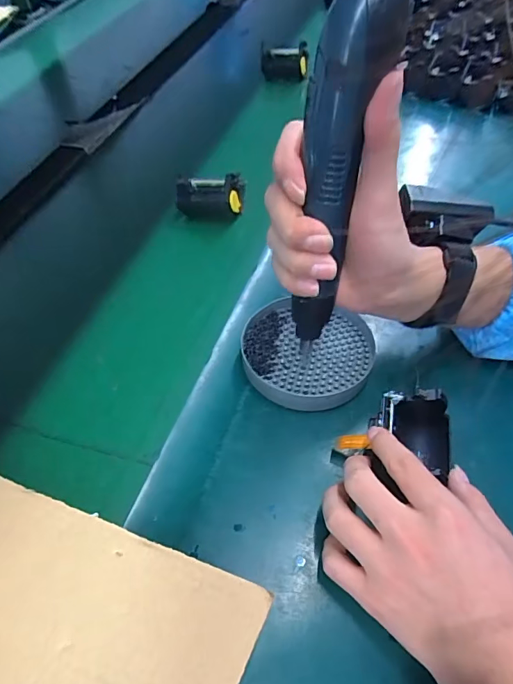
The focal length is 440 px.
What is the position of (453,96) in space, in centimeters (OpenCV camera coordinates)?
(28.1, -31.6, 72.0)

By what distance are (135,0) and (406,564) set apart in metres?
1.313

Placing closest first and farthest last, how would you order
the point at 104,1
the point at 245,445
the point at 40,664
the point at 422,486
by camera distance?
the point at 40,664 < the point at 422,486 < the point at 245,445 < the point at 104,1

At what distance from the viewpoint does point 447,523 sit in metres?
0.220

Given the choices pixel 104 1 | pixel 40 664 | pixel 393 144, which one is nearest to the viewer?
pixel 40 664

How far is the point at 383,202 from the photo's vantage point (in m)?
0.285

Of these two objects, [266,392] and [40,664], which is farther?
[266,392]

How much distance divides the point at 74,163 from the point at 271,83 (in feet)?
1.149

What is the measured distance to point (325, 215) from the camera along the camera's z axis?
0.965ft

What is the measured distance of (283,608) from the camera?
0.246m

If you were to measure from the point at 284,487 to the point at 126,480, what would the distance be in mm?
124

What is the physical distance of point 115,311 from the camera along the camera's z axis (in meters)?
0.477

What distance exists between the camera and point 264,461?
1.075 feet

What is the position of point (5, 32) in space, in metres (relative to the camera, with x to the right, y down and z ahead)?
(-0.446, -0.512, 0.981)

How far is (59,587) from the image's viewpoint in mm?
217

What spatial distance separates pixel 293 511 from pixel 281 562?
0.040 meters

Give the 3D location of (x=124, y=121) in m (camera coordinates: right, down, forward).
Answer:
(-0.187, -0.289, 0.748)

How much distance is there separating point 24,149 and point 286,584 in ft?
2.828

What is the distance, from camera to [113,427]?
0.364 m

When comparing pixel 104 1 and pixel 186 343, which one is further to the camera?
pixel 104 1

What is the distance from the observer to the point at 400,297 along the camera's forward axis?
33.0 cm

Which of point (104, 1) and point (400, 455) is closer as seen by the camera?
point (400, 455)

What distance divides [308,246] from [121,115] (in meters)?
0.564
